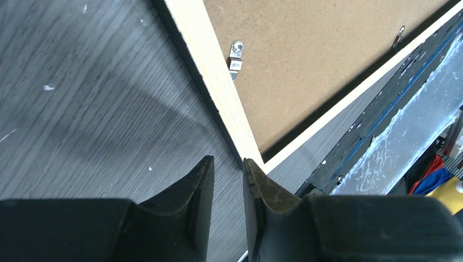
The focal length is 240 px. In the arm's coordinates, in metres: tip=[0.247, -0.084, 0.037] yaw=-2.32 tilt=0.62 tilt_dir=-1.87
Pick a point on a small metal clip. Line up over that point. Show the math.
Small metal clip: pixel (237, 46)
Where the gripper would land: (207, 139)
Offset right in the picture ≈ 0.015 m
Offset up in the picture ≈ 0.065 m
Picture right, in the arm's axes = (cos(yaw), sin(yaw)) = (cos(-2.32), sin(-2.32)) = (-0.681, -0.732)
Picture up, in the arm's axes = (-sin(yaw), cos(yaw)) = (0.732, -0.681)
Move = offset right * picture right + offset up * picture up = 0.015 * (-0.681, -0.732) + 0.065 * (0.732, -0.681) = (0.037, -0.055) m
Target = tip + move = (0.247, -0.084) + (0.037, -0.055) = (0.284, -0.139) m
Distance to move = sqrt(0.037^2 + (-0.055)^2) = 0.066 m
Lined up before moving (within 0.02 m)? 0.066 >= 0.02, so no
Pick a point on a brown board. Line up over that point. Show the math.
Brown board: pixel (314, 40)
Where the gripper would land: (207, 139)
Offset right in the picture ≈ 0.082 m
Offset up in the picture ≈ 0.059 m
Picture right, in the arm's axes = (cos(yaw), sin(yaw)) = (cos(-2.32), sin(-2.32)) = (-0.681, -0.732)
Picture up, in the arm's axes = (-sin(yaw), cos(yaw)) = (0.732, -0.681)
Move = offset right * picture right + offset up * picture up = 0.082 * (-0.681, -0.732) + 0.059 * (0.732, -0.681) = (-0.013, -0.100) m
Target = tip + move = (0.247, -0.084) + (-0.013, -0.100) = (0.234, -0.184) m
Distance to move = sqrt((-0.013)^2 + (-0.100)^2) = 0.101 m
Lined up before moving (within 0.02 m)? 0.101 >= 0.02, so no
